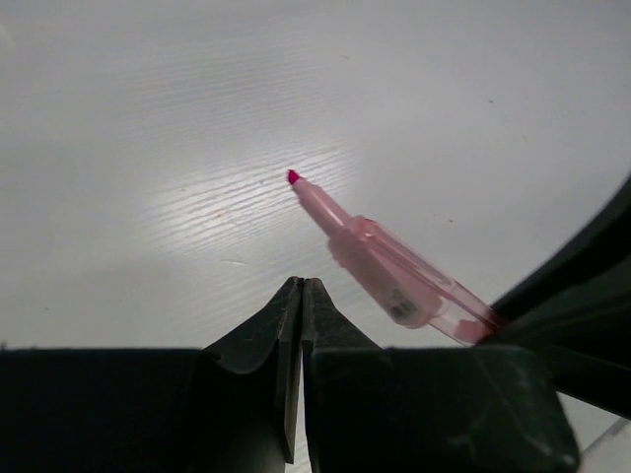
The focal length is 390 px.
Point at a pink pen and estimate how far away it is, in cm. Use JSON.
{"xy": [412, 291], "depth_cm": 14.4}
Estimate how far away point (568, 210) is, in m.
0.341
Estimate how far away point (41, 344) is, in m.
0.195
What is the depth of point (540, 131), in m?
0.355
